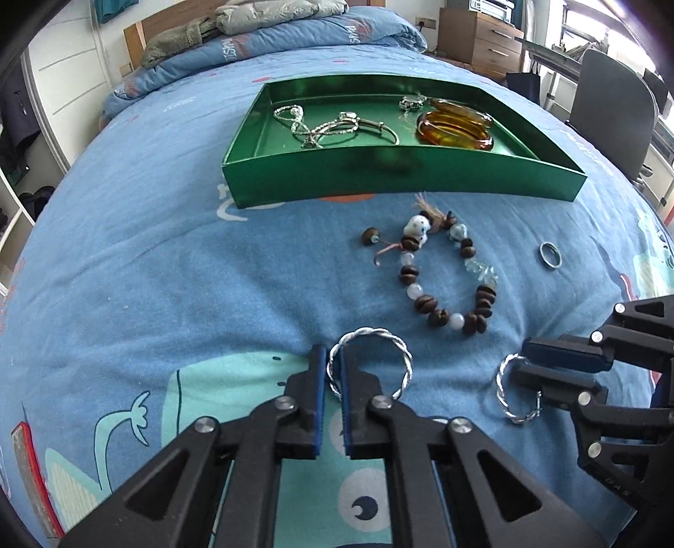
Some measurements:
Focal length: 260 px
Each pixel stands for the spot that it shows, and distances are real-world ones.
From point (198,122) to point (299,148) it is 0.206 meters.
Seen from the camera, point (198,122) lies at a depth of 0.267 meters.
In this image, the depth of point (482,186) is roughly 0.153 meters.
